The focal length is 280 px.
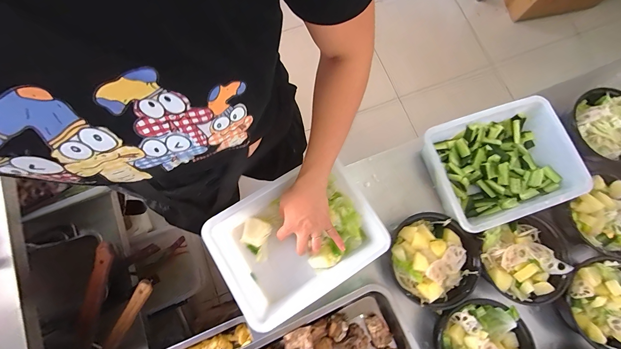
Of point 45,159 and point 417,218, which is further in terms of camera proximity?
point 417,218

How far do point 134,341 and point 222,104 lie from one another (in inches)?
35.78

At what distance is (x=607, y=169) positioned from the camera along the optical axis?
556 mm

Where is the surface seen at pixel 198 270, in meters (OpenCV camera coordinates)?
(-0.445, 0.379, 1.098)

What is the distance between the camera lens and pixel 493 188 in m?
0.56

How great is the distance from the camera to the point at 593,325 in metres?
0.50

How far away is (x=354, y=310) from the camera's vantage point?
1.778 ft

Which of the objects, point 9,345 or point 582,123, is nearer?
point 9,345

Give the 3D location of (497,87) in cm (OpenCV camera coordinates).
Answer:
(107.1, -50.0, 158.8)

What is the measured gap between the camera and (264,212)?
0.55 meters

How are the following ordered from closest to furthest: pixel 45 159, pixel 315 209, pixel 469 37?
pixel 45 159 → pixel 315 209 → pixel 469 37

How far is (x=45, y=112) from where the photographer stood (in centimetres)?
17.9

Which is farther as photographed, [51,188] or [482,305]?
[51,188]

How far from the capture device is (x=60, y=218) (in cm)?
85.6

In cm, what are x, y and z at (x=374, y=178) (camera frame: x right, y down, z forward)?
(13.7, 1.0, 59.1)

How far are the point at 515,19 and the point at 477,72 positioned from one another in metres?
0.38

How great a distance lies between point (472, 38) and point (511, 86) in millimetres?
368

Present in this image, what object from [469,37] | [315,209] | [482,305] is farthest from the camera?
[469,37]

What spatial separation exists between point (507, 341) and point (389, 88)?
51.30 inches

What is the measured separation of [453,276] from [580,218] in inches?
11.06

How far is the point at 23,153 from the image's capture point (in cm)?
18.4

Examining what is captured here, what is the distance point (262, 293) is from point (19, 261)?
0.49m

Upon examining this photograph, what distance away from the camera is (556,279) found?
1.692 feet
